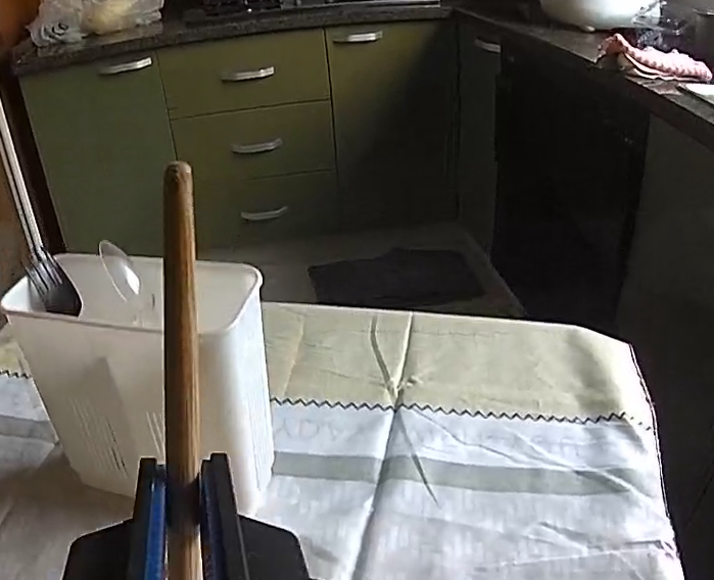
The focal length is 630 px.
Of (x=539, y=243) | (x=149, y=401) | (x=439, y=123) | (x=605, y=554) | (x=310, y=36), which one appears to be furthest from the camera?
(x=439, y=123)

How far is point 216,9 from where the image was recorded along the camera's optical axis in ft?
5.66

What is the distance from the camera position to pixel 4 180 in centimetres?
142.5

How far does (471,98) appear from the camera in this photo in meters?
1.75

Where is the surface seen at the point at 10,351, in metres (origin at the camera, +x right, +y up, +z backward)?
(-0.322, -0.057, -0.525)

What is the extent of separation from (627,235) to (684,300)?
0.653 ft

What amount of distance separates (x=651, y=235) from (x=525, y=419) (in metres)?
0.76

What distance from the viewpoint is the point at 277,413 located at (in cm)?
46.7

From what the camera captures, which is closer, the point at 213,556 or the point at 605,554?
the point at 213,556

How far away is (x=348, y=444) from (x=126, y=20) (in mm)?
1693

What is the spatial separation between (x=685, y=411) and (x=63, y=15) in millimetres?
1888

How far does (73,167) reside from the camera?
1684 mm

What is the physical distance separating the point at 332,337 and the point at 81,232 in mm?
1529

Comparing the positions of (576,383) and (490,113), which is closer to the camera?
(576,383)

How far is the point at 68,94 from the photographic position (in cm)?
156.5

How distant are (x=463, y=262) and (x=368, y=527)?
1654 mm

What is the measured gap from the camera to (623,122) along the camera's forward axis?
1.07 metres

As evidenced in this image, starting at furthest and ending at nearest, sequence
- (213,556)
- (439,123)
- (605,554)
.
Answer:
(439,123) > (605,554) > (213,556)

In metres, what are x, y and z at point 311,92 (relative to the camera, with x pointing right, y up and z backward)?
(-0.110, 0.562, -1.742)

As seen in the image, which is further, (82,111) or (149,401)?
(82,111)

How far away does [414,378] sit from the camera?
497mm

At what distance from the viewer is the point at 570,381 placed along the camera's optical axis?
49.4 centimetres

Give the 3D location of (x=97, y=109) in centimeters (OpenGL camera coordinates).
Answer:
(-70.3, 52.0, -161.3)
